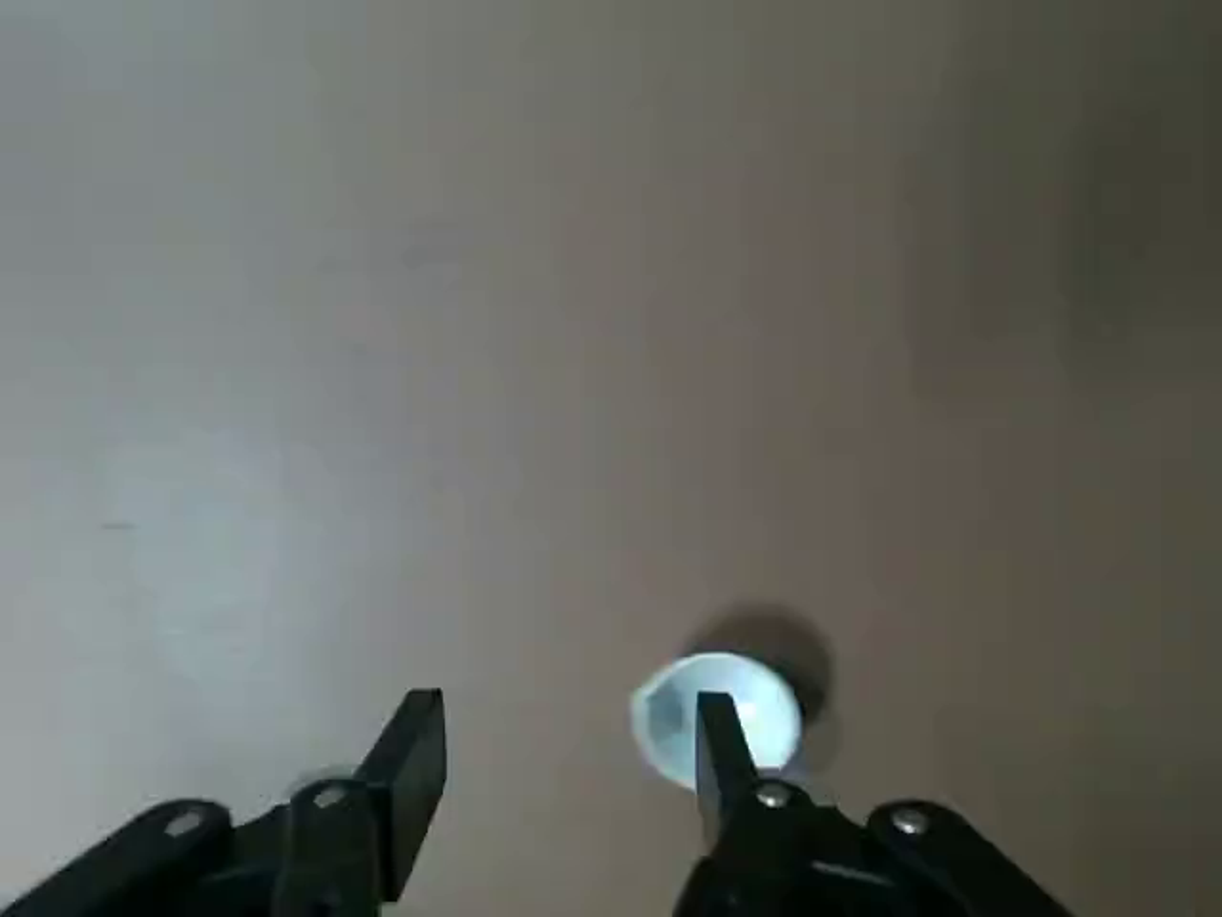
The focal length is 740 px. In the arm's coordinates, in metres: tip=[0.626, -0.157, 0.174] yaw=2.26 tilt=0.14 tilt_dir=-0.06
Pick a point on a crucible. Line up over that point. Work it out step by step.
Crucible: at (768, 715)
Going straight down, the gripper lands at: (632, 504)
Error right in the picture: about 0.059 m
Error up in the picture: about -0.089 m
Picture right, in the arm's axes = (cos(yaw), sin(yaw)) = (cos(2.26), sin(2.26)) = (-0.636, 0.772)
Picture up, in the arm's axes = (-sin(yaw), cos(yaw)) = (-0.772, -0.636)
Move = error right * picture right + error up * picture up = 0.059 * (-0.636, 0.772) + (-0.089) * (-0.772, -0.636) = (0.031, 0.102) m
Target = tip + move = (0.626, -0.157) + (0.031, 0.102) = (0.657, -0.055) m
Length of the move = sqrt(0.031^2 + 0.102^2) = 0.107 m
Already lined up (within 0.02 m)? 0.107 >= 0.02, so no
